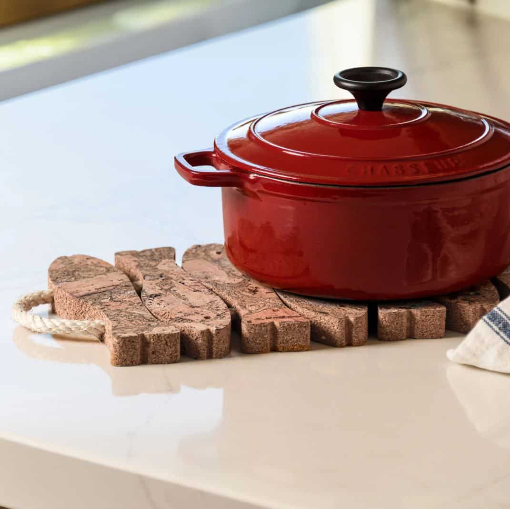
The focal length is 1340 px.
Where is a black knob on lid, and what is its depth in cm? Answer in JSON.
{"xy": [370, 85], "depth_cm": 95.5}
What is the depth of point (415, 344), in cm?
95.5
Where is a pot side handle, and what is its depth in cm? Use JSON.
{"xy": [205, 175], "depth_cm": 96.4}
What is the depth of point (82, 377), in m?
0.921
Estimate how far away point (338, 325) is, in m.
0.945
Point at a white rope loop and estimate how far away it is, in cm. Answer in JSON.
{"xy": [52, 322], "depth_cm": 96.2}
